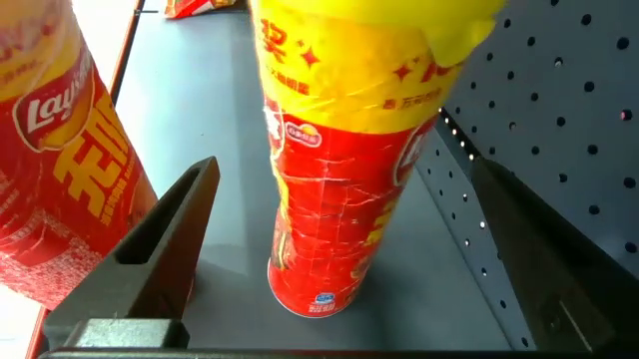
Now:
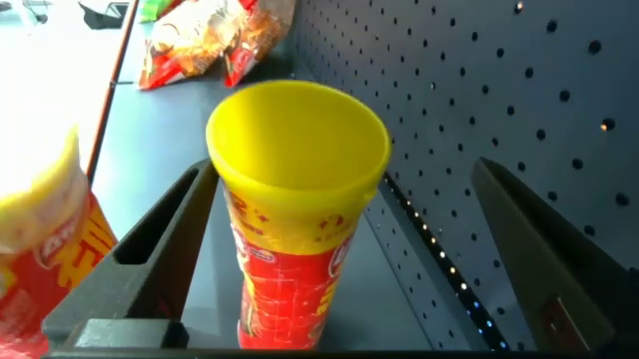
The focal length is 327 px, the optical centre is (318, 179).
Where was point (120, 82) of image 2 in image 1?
[144, 10]
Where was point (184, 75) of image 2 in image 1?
[213, 5]
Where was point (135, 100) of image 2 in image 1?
[160, 29]
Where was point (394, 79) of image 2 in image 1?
out of view
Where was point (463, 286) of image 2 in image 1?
hidden
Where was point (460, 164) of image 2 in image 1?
[556, 84]
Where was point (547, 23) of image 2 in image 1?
out of view
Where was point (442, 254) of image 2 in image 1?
hidden
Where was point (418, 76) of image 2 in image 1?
out of view
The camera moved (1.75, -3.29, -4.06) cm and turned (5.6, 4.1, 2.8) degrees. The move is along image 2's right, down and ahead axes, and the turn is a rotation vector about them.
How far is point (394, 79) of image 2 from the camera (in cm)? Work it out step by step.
In image 1: out of view, so can't triangulate
Estimated depth ≈ 31.7 cm
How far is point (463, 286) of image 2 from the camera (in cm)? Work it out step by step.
In image 1: hidden, so can't triangulate
Estimated depth ≈ 26.4 cm
